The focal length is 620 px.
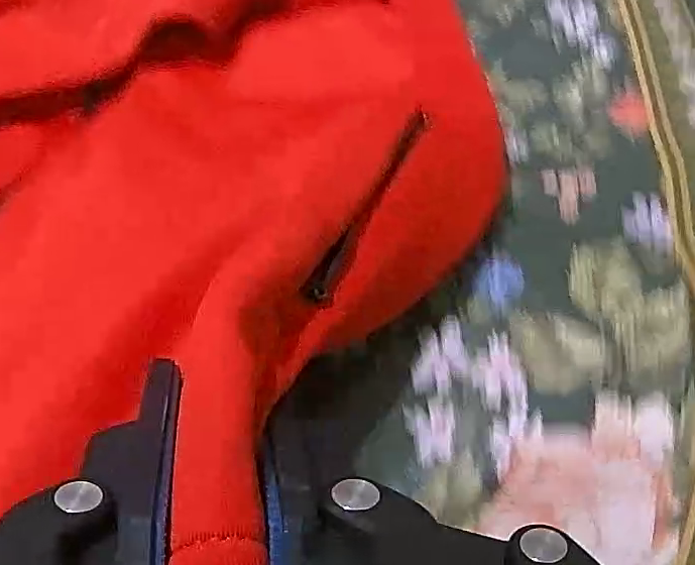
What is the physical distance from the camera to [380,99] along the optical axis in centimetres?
22.5

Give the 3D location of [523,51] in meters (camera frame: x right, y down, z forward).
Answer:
(0.080, -0.096, 0.250)

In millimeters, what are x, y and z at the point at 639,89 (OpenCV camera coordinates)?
(122, -72, 223)

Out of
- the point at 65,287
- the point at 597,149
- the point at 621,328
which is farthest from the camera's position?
the point at 597,149

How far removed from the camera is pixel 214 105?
0.245 metres

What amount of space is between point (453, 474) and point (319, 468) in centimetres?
5.4

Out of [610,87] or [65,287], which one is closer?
[65,287]

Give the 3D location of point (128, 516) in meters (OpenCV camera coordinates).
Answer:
(-0.028, 0.033, 0.077)

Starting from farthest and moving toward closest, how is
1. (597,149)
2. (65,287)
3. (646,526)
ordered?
1. (597,149)
2. (65,287)
3. (646,526)

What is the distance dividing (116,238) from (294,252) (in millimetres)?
81

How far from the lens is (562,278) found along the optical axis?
166 millimetres

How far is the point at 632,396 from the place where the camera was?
0.462 ft

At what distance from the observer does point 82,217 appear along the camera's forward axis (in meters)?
0.195

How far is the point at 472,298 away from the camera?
16.3 cm

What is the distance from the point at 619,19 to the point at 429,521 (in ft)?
0.811

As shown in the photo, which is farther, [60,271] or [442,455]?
[60,271]

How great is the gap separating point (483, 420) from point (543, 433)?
0.049ft

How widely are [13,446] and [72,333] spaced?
37mm

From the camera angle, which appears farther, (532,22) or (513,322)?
(532,22)

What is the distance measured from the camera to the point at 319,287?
136 millimetres

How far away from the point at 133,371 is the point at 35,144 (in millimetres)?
176

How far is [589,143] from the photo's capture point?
215mm

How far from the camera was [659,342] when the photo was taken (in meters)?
0.149
